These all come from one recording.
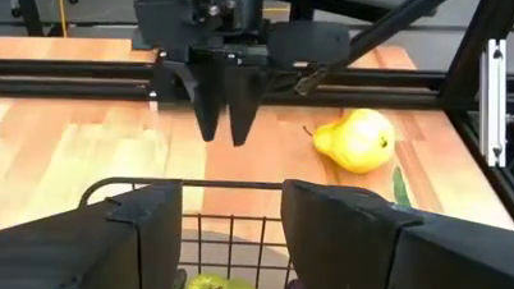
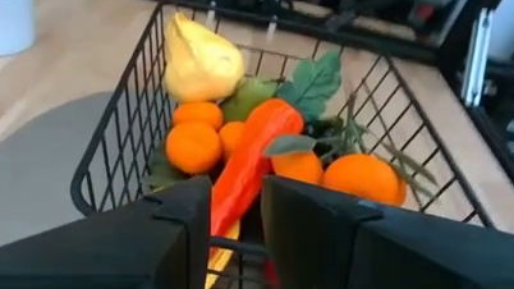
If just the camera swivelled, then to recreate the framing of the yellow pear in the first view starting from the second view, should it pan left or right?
Left
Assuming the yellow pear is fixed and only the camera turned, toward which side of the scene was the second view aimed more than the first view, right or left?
Right
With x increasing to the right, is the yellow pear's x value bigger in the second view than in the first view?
No
